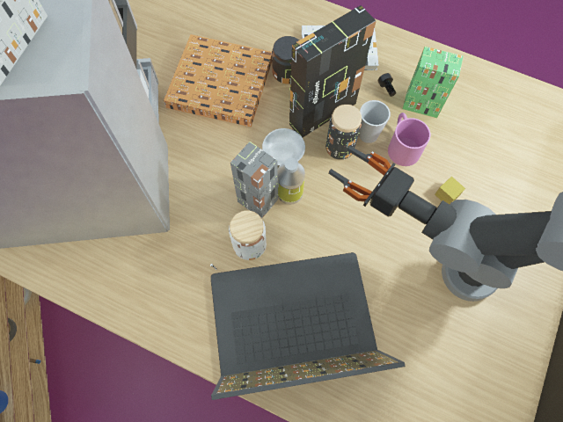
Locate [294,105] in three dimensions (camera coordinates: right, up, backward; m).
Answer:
(0.031, 0.253, -1.206)

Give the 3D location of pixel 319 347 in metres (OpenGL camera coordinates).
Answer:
(0.083, -0.295, -1.086)

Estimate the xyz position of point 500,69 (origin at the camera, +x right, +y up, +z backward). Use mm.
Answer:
(606, 393, -1384)

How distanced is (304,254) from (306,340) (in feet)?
0.65

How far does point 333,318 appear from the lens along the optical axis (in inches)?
43.67

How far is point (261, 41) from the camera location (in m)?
1.41

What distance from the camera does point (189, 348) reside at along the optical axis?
1.10 metres

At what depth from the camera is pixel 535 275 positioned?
116.1cm

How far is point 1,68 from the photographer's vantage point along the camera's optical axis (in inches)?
26.84

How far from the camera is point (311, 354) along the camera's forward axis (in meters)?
1.08

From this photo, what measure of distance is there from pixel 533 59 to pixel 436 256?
6.502ft

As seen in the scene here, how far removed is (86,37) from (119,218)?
460 millimetres

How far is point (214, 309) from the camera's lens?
1.12m

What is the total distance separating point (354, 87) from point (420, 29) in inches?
60.57

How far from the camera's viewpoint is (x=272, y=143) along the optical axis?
1283 millimetres

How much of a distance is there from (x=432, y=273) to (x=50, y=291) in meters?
0.87

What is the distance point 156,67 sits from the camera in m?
1.38

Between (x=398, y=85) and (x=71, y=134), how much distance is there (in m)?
0.89
